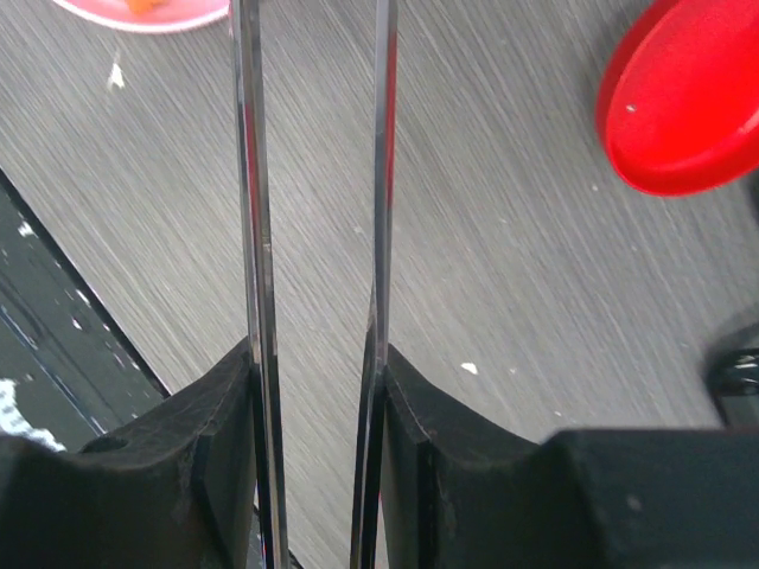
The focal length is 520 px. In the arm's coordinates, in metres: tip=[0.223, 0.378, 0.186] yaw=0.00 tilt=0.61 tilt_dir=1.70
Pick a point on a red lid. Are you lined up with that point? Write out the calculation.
Red lid: at (719, 82)
Going straight down, the gripper lands at: (347, 245)
Offset right in the picture: about 0.190 m
Offset up in the picture: about 0.090 m
Picture right, in the arm's axes = (cos(yaw), sin(yaw)) = (cos(0.00), sin(0.00)) = (1.000, 0.000)
Picture up, in the arm's axes = (-sin(yaw), cos(yaw)) = (0.000, 1.000)
Move = offset right * picture right + offset up * picture up = 0.190 * (1.000, 0.000) + 0.090 * (0.000, 1.000) = (0.190, 0.090) m
Goal = tip + move = (0.223, 0.378) + (0.190, 0.090) = (0.413, 0.468) m
Distance to move = sqrt(0.190^2 + 0.090^2) = 0.210 m
Lined up (within 0.02 m)? 0.210 >= 0.02, so no
